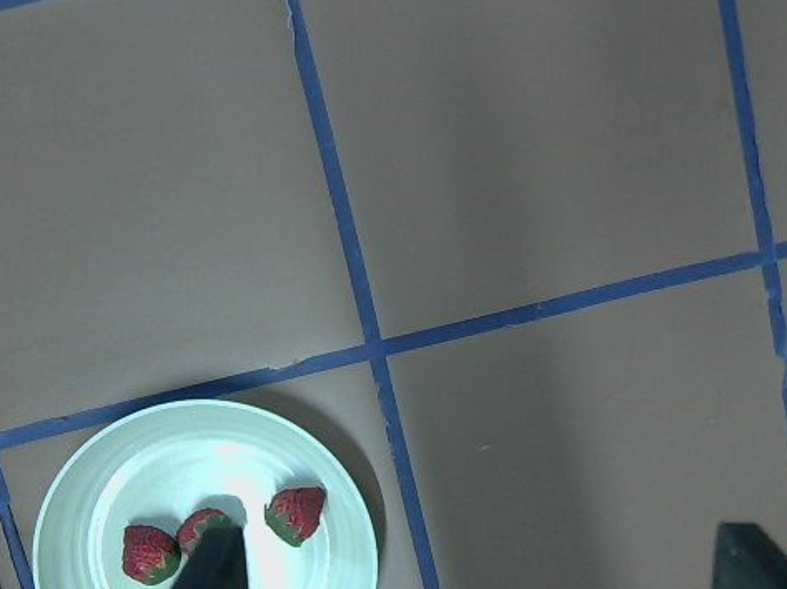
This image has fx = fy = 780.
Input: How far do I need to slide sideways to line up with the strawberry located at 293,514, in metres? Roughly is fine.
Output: 0.09 m left.
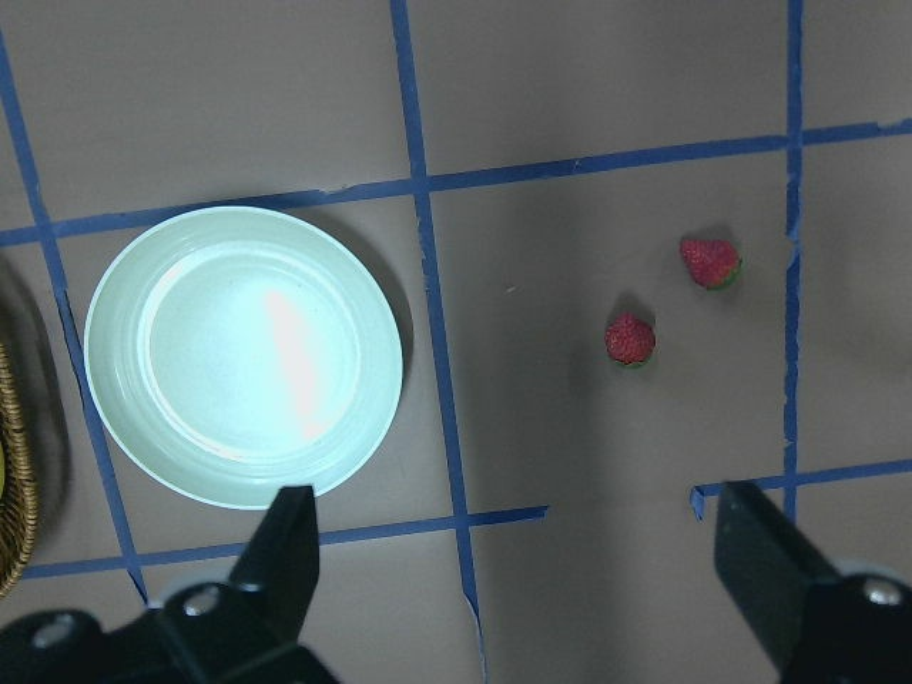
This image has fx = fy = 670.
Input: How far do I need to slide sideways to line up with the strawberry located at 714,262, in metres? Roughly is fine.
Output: 0.14 m right.
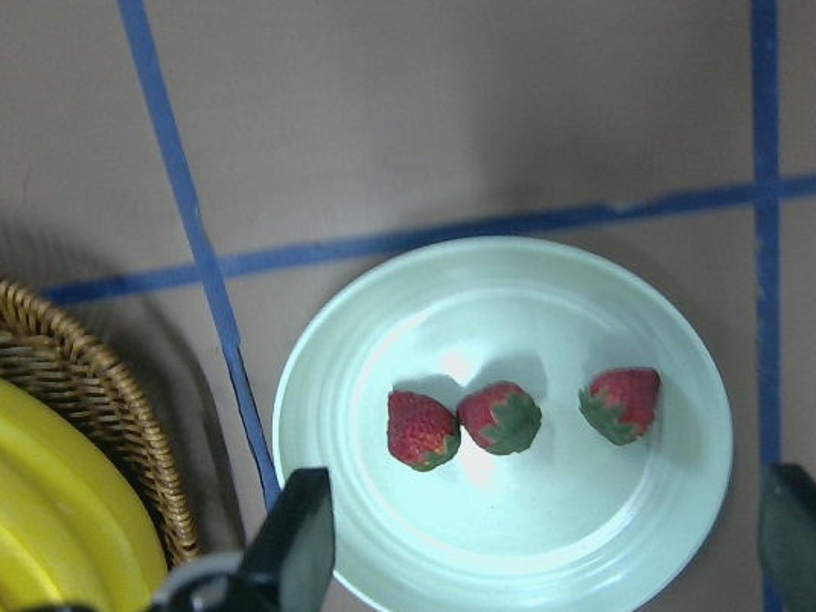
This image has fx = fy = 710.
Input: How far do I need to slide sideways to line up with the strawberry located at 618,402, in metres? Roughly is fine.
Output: 0.04 m right.
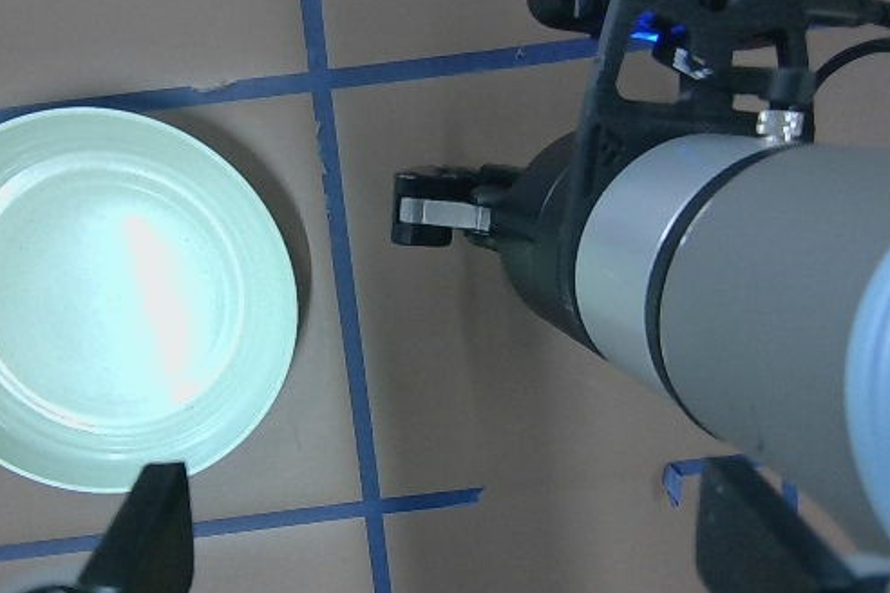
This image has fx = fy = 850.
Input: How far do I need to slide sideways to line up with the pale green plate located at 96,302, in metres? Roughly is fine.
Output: 0.17 m left.
